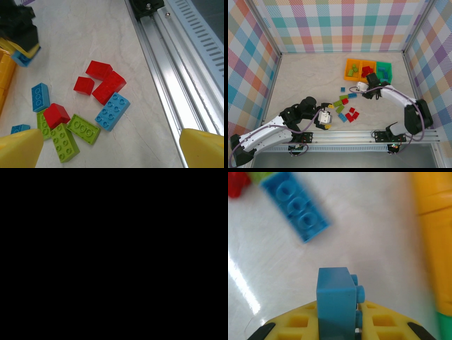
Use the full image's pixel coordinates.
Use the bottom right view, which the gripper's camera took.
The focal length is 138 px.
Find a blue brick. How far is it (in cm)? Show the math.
Pixel: (334, 293)
Edge pixels: (317, 303), (358, 303)
Apparent size = 358 − 317 = 41 px
True size ≈ 2.0 cm
Distance = focal length × true size / apparent size = 138 × 2.0 / 41 = 6.7 cm
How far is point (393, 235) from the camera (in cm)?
17.7
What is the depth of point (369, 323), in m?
0.063
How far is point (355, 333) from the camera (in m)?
0.061
